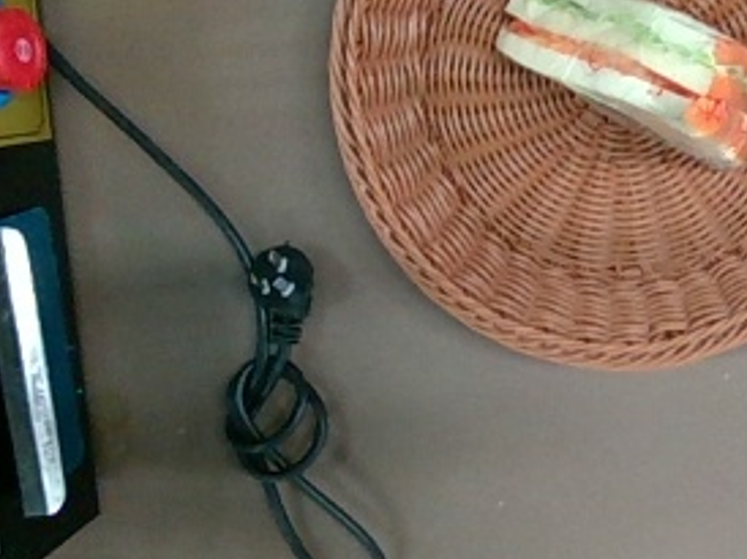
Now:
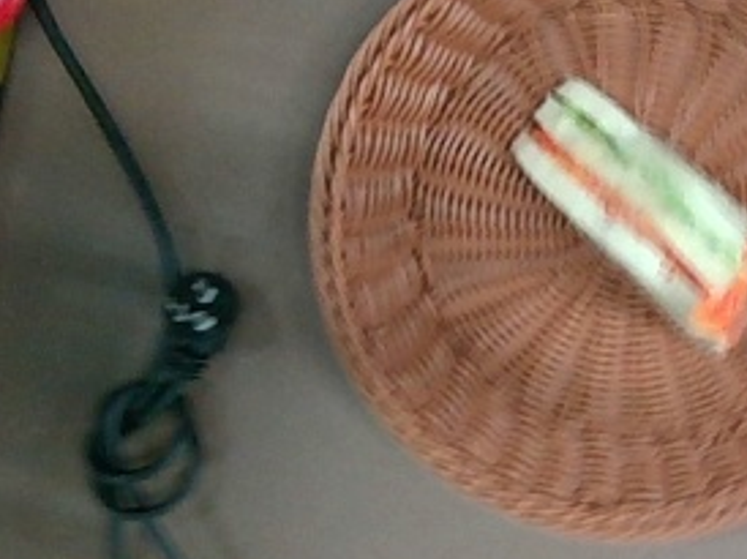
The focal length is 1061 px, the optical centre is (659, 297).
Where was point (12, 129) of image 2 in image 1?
[74, 179]
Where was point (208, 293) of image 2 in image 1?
[281, 262]
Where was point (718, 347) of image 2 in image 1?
[730, 159]
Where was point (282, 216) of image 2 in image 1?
[322, 178]
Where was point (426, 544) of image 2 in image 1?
[539, 425]
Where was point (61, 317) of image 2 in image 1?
[168, 328]
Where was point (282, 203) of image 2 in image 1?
[318, 166]
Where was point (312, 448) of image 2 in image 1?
[414, 373]
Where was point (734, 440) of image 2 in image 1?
out of view
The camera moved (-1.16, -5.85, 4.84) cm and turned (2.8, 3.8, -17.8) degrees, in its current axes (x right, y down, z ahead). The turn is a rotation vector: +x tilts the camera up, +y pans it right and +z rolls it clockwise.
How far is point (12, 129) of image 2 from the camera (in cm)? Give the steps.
Same point in image 1: (74, 179)
Lens distortion: small
With the camera's turn undone = (74, 179) rotated by (-2.8, -3.8, 17.8) degrees = (44, 38)
Disparity in y = 38 - 129 = -91 px
Pixels from centre = 38 - 297 = -259 px
Depth = (focal length * move down - pixels from centre * move ahead) / disparity = (1061 * (-5.85) - (-259) * 4.84) / (-91) = (-6206.85 - (-1253.56)) / (-91) = -4953.29 / (-91) = 54.4 cm
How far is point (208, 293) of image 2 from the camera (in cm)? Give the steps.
Same point in image 1: (281, 262)
Lens distortion: small
With the camera's turn undone = (281, 262) rotated by (-2.8, -3.8, 17.8) degrees = (224, 185)
Disparity in y = 185 - 293 = -108 px
Pixels from centre = 185 - 297 = -112 px
Depth = (focal length * move down - pixels from centre * move ahead) / disparity = (1061 * (-5.85) - (-112) * 4.84) / (-108) = (-6206.85 - (-542.08)) / (-108) = -5664.77 / (-108) = 52.5 cm
